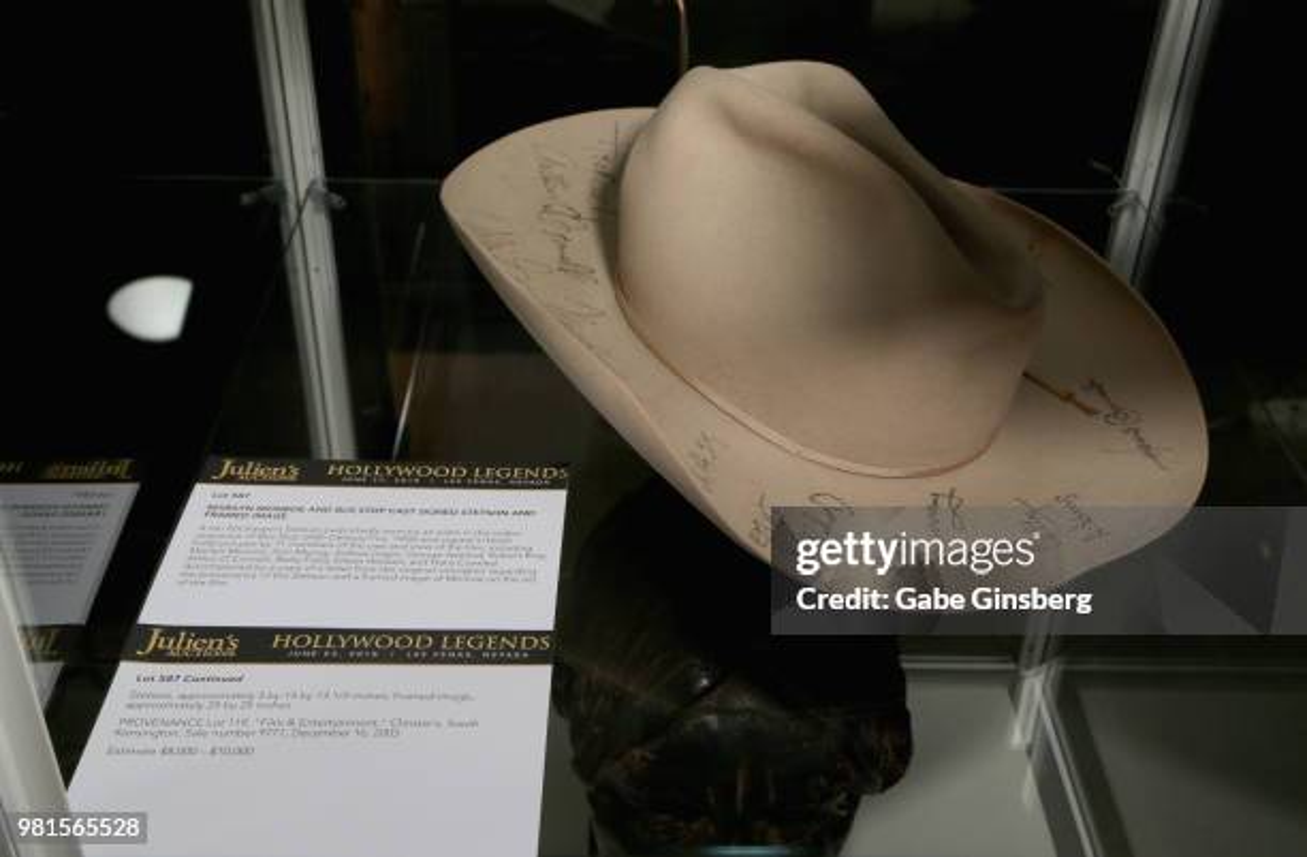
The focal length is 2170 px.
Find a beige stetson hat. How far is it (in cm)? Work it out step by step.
Location: (833, 319)
Opposite edges: (462, 165), (1205, 466)
Size in pixels = √((1205 − 462)² + (466 − 165)²) = 802 px
Actual size ≈ 34.8 cm
Distance from the camera = focal length × actual size / size in pixels = 2170 × 34.8 / 802 = 94.2 cm
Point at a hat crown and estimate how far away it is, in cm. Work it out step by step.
Location: (821, 272)
Opposite edges: (650, 122), (996, 430)
Size in pixels = √((996 − 650)² + (430 − 122)²) = 463 px
Actual size ≈ 19.8 cm
Distance from the camera = focal length × actual size / size in pixels = 2170 × 19.8 / 463 = 92.8 cm
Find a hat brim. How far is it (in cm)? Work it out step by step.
Location: (737, 475)
Opposite edges: (468, 251), (1199, 481)
Size in pixels = √((1199 − 468)² + (481 − 251)²) = 766 px
Actual size ≈ 34.6 cm
Distance from the camera = focal length × actual size / size in pixels = 2170 × 34.6 / 766 = 98.0 cm
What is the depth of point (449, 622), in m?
0.940
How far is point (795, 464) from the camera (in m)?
0.938
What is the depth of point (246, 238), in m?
1.227
